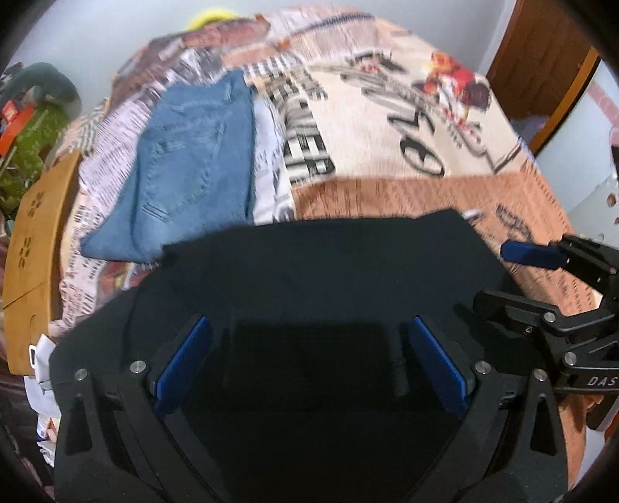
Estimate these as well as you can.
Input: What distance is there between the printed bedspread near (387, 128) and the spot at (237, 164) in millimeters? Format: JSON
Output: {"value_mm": 165}
